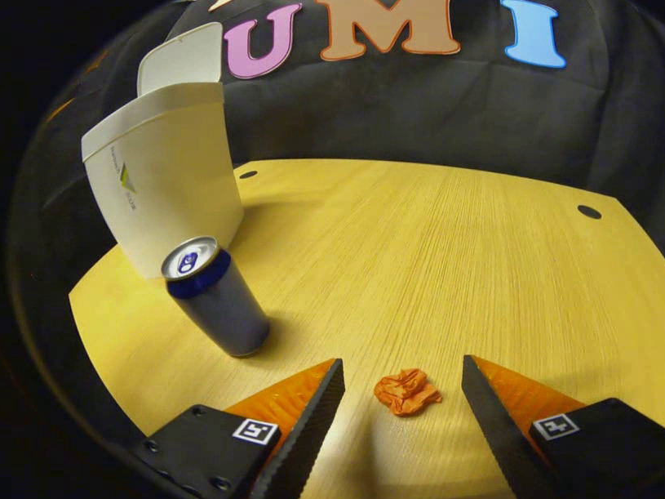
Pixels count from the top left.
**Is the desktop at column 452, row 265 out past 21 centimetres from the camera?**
yes

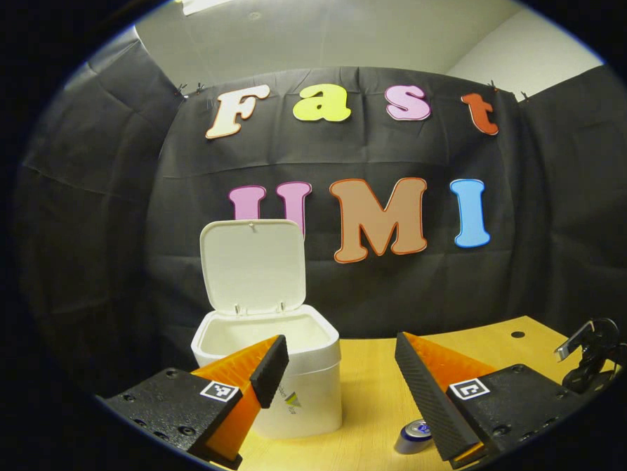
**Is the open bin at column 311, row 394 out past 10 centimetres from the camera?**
yes

